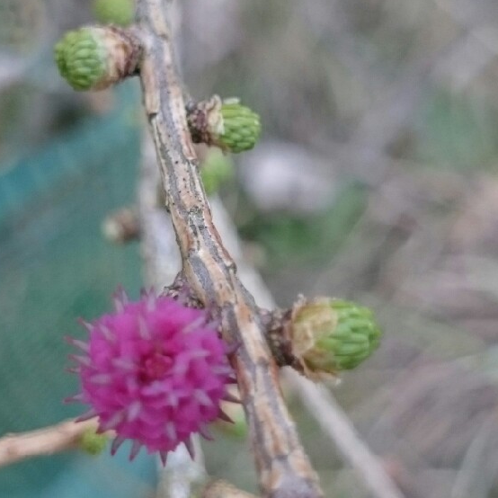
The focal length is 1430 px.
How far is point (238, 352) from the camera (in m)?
0.105
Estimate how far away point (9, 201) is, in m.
0.197
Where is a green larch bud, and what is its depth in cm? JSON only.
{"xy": [324, 336], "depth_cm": 10.7}
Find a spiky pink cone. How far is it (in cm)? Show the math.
Pixel: (154, 372)
Edge pixels: (123, 295), (173, 449)
Size in pixels = sqrt((173 - 123)^2 + (449 - 295)^2) = 162 px
Actual size: about 1.2 cm
Distance from the camera = focal length * actual size / size in pixels = 1430 * 1.2 / 162 = 10.6 cm
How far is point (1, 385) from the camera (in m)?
0.247
